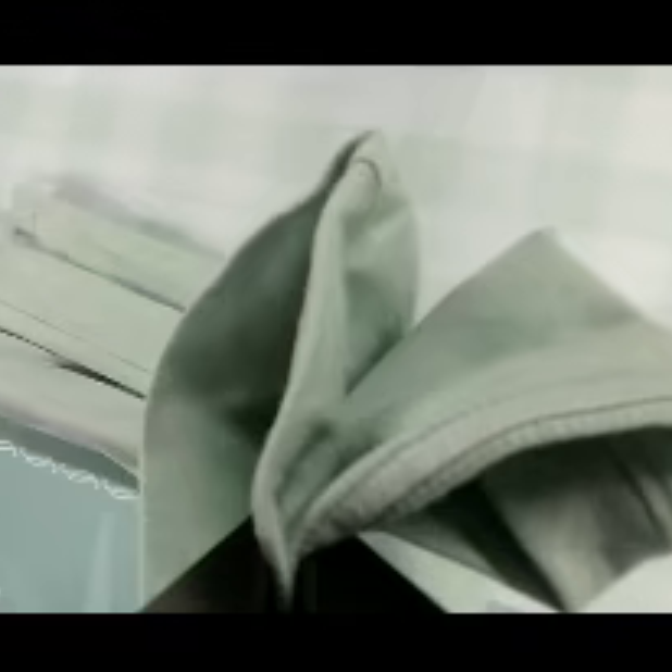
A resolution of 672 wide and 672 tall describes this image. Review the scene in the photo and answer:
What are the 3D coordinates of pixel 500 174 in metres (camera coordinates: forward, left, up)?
(0.421, -0.089, 0.088)

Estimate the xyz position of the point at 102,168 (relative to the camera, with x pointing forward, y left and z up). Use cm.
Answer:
(50.5, 15.8, 11.4)

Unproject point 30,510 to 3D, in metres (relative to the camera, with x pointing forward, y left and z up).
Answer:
(0.479, 0.202, -0.116)

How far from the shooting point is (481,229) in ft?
1.38

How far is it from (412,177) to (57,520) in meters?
0.31

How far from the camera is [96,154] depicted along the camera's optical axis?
0.51 m

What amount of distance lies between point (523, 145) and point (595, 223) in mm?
58

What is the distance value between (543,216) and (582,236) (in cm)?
2.3

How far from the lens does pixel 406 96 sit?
44.4 centimetres

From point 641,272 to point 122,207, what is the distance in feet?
1.04

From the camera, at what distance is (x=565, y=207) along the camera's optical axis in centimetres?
40.8

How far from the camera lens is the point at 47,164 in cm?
52.1

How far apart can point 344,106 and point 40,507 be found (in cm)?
32.0

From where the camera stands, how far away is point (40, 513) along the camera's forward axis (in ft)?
1.56

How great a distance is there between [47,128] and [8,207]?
0.06m

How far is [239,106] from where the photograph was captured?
0.48 meters

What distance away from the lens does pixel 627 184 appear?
1.313ft

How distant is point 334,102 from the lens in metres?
0.46
